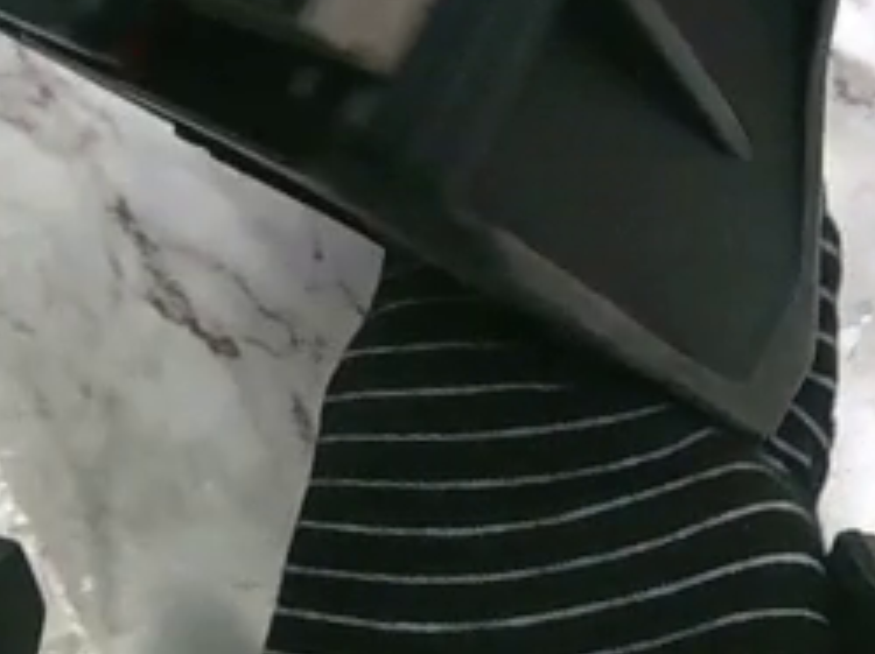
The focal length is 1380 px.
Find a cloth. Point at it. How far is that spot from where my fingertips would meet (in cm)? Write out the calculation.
Where the fingertips would meet: pixel (425, 574), depth ≈ 14.9 cm
Cloth: pixel (551, 645), depth ≈ 13.5 cm
Forward = object depth - fingertip depth = 13.5 - 14.9 = -1.4 cm
Right of the fingertips ≈ 1.3 cm
Down from the fingertips ≈ 0.5 cm
Distance = √(forward² + right² + down²) = √((-1.4)² + 1.3² + 0.5²) = 2.0 cm
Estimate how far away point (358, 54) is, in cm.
8.1
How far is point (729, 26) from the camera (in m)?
0.126
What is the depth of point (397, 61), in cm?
8.4
